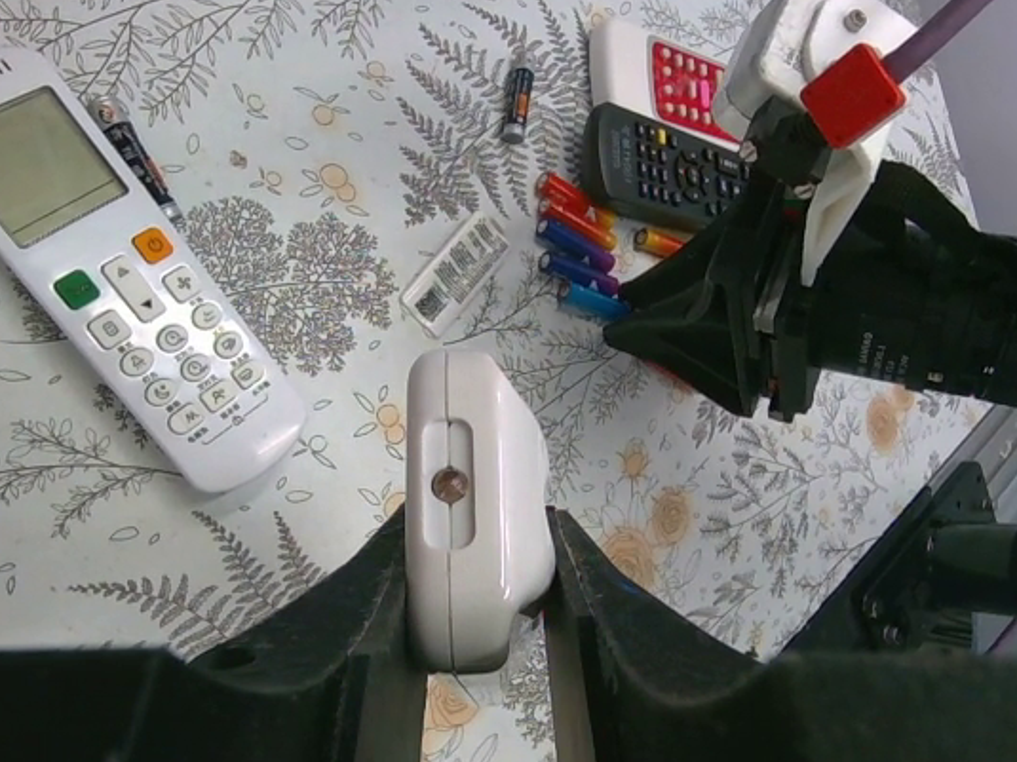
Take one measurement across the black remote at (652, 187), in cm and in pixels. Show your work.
Actual span ≈ 4.8 cm
Edge pixels: (641, 219), (674, 130)
Apparent span = √((674 - 641)² + (219 - 130)²) = 95 px
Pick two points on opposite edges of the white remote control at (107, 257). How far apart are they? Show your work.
Actual span ≈ 4.6 cm
Edge pixels: (46, 309), (161, 213)
Apparent span = √((161 - 46)² + (309 - 213)²) = 150 px
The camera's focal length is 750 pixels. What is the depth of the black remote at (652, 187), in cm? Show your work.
Depth = focal length · actual span / apparent span = 750 · 4.8 / 95 = 37.9 cm
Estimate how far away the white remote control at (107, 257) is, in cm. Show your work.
Depth = focal length · actual span / apparent span = 750 · 4.6 / 150 = 23.0 cm
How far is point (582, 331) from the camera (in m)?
0.358
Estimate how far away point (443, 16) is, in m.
0.323
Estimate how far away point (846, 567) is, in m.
0.475
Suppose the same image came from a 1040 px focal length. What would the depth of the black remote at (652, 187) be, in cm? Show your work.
Depth = focal length · actual span / apparent span = 1040 · 4.8 / 95 = 52.5 cm
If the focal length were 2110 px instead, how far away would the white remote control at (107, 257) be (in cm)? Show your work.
Depth = focal length · actual span / apparent span = 2110 · 4.6 / 150 = 64.7 cm
